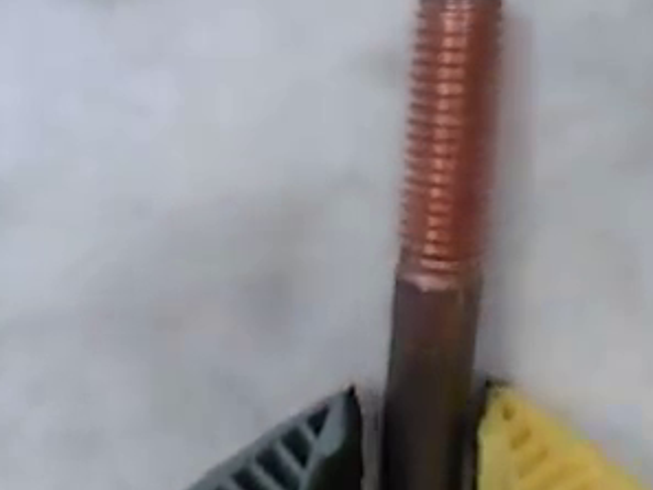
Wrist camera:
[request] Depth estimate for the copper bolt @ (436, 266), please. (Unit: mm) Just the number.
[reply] 119
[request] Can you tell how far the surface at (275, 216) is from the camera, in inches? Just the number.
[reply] 5.0
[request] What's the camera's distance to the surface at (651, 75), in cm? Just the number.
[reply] 10.8
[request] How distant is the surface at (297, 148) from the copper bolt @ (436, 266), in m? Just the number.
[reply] 0.022
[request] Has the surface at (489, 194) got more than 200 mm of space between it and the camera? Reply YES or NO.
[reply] NO.
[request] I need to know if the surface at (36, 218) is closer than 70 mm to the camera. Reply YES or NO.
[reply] NO.
